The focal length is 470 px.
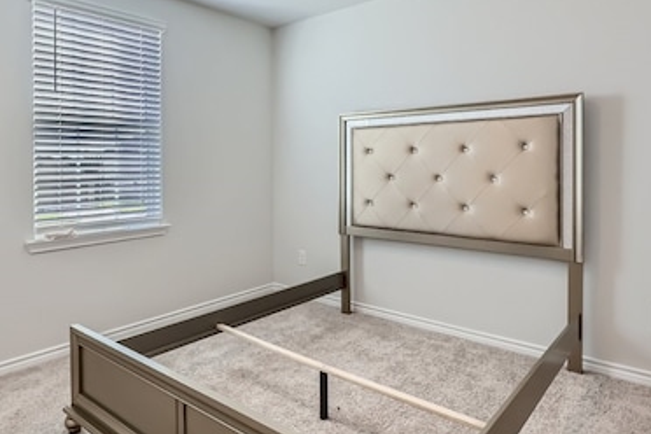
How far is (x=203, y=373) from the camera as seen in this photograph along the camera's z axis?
2.44 m

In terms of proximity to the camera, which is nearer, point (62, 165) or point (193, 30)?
point (62, 165)

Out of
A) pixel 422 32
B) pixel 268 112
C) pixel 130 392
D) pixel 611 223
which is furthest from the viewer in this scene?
pixel 268 112

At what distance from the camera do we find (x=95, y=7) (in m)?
2.55

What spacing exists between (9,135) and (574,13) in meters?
2.99

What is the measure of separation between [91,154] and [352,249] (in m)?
1.83

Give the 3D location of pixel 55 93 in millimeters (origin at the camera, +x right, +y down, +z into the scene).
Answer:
(-1508, -688, 2440)

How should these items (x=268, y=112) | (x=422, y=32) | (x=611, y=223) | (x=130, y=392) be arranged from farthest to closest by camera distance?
(x=268, y=112) → (x=422, y=32) → (x=611, y=223) → (x=130, y=392)

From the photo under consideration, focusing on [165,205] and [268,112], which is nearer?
[165,205]

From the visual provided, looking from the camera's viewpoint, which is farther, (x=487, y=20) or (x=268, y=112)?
(x=268, y=112)

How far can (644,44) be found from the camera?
231 centimetres

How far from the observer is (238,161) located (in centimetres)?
356

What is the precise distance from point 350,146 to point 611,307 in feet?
5.49

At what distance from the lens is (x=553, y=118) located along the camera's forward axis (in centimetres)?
247

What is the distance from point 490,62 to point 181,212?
2.17 m

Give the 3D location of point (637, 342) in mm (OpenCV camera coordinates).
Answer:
(1472, 574, 2508)

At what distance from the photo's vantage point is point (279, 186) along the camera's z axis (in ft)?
12.5

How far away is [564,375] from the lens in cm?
257

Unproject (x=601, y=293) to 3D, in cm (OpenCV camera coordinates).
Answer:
(135, 36, 257)

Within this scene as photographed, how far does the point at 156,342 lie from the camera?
2.11 m

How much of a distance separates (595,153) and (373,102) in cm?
132

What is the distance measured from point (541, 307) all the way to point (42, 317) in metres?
2.71

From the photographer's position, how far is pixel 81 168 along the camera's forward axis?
2.62 metres
